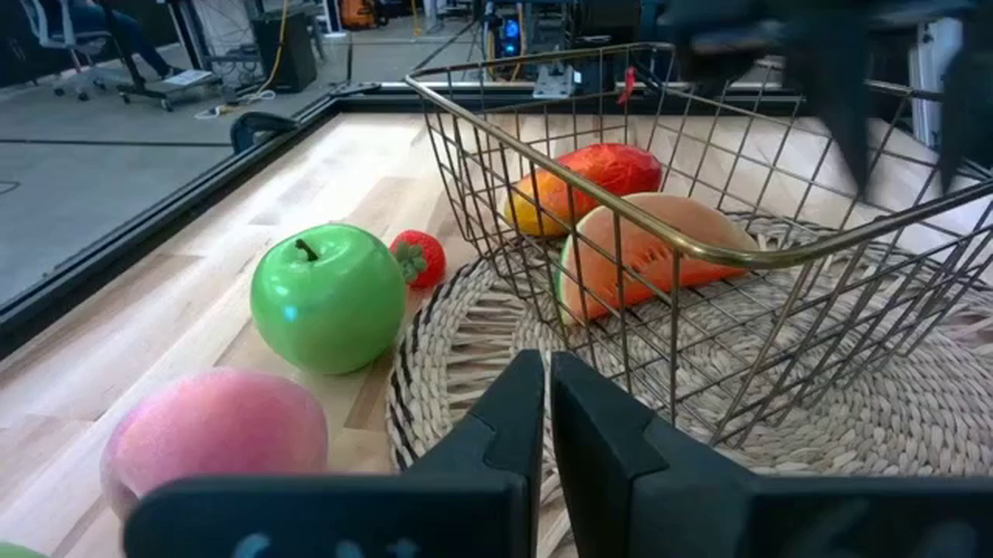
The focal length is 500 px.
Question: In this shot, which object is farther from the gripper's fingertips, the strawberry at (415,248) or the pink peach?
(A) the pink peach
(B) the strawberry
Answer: (B)

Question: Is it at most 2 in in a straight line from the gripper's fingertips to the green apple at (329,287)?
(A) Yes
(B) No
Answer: (B)

